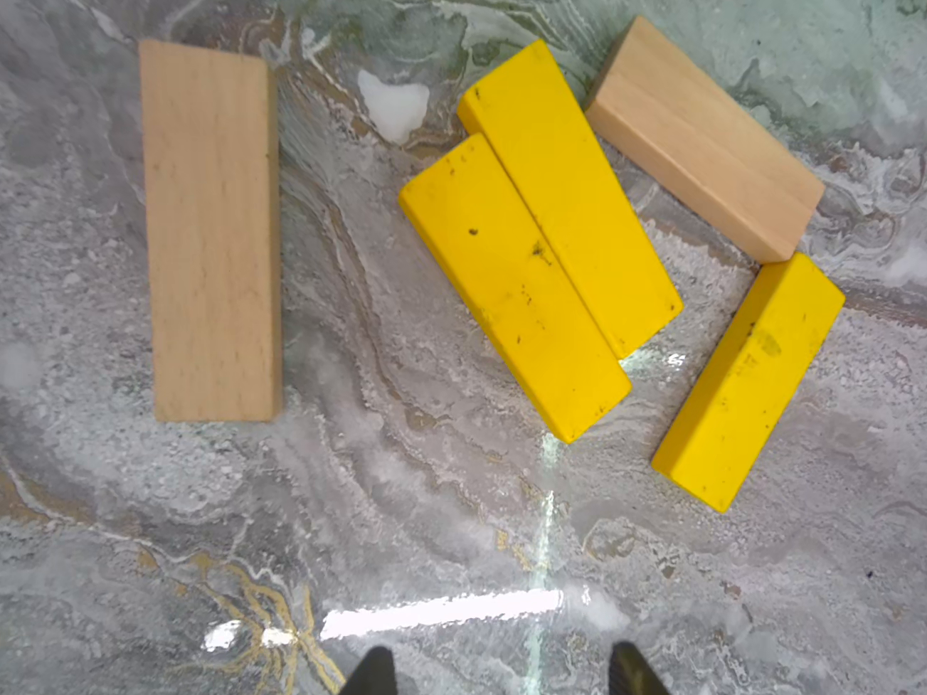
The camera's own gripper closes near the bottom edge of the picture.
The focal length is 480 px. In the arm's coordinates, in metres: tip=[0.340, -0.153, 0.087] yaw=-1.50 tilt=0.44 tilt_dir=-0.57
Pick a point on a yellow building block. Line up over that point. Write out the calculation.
Yellow building block: pixel (468, 214)
Going straight down, the gripper lands at: (445, 523)
Offset right in the image: about 0.006 m
Offset up in the image: about 0.095 m
Image right, in the arm's axes = (cos(yaw), sin(yaw)) = (cos(-1.50), sin(-1.50)) = (0.071, -0.997)
Image up, in the arm's axes = (-sin(yaw), cos(yaw)) = (0.997, 0.071)
Move = offset right * image right + offset up * image up = 0.006 * (0.071, -0.997) + 0.095 * (0.997, 0.071) = (0.095, 0.001) m
New position = tip + move = (0.340, -0.153) + (0.095, 0.001) = (0.435, -0.152) m
Length of the move = sqrt(0.095^2 + 0.001^2) = 0.095 m
Lined up to begin with (within 0.02 m)? 0.095 >= 0.02, so no
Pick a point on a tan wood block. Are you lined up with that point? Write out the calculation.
Tan wood block: pixel (212, 181)
Going straight down, the gripper lands at: (445, 523)
Offset right in the image: about -0.061 m
Offset up in the image: about 0.099 m
Image right, in the arm's axes = (cos(yaw), sin(yaw)) = (cos(-1.50), sin(-1.50)) = (0.071, -0.997)
Image up, in the arm's axes = (-sin(yaw), cos(yaw)) = (0.997, 0.071)
Move = offset right * image right + offset up * image up = -0.061 * (0.071, -0.997) + 0.099 * (0.997, 0.071) = (0.094, 0.068) m
New position = tip + move = (0.340, -0.153) + (0.094, 0.068) = (0.434, -0.085) m
Length of the move = sqrt(0.094^2 + 0.068^2) = 0.116 m
Lined up (within 0.02 m)? 0.116 >= 0.02, so no
